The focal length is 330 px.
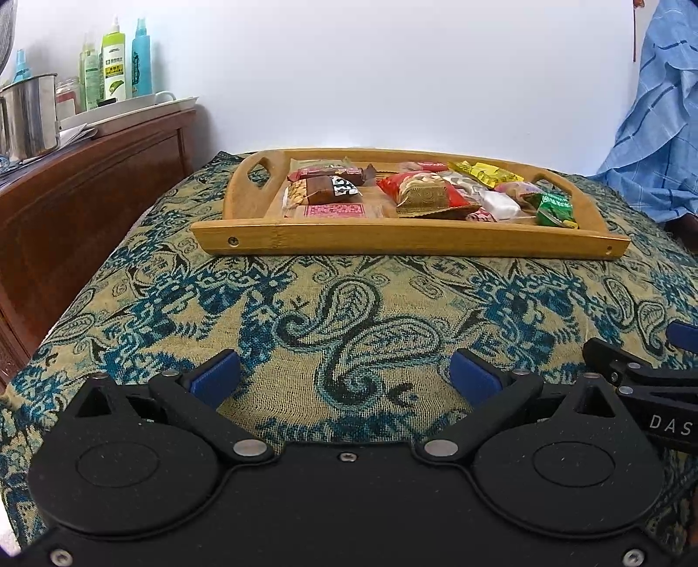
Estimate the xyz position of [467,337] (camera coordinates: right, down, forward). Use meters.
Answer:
(0.064, 0.033, 0.165)

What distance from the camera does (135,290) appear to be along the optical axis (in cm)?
20.5

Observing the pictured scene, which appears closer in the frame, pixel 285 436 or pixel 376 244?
pixel 285 436

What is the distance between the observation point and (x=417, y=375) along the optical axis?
14.6 centimetres

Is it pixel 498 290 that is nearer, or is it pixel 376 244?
pixel 498 290

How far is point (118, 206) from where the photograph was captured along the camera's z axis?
1.065 feet

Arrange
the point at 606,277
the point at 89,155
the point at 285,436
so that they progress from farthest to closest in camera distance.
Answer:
the point at 89,155, the point at 606,277, the point at 285,436

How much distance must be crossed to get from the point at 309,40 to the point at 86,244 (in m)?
0.507

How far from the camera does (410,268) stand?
215 mm

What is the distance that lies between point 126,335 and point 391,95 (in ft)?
1.929

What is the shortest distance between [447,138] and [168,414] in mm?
664

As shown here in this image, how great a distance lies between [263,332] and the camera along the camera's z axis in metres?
0.169

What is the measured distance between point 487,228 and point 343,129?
18.33 inches

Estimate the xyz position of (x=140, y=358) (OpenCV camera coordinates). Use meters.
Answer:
(-0.117, 0.047, 0.153)

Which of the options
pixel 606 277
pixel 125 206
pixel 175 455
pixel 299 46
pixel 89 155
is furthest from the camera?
pixel 299 46

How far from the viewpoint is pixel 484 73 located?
52.0 cm

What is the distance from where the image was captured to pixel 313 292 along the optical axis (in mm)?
194

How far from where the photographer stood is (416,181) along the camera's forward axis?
0.779ft

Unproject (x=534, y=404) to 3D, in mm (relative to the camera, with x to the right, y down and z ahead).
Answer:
(55, 38, 80)

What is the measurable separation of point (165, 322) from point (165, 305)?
0.017 metres

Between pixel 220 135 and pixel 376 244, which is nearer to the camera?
pixel 376 244

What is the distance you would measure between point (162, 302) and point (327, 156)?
30.5 cm

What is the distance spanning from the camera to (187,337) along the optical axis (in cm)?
16.6
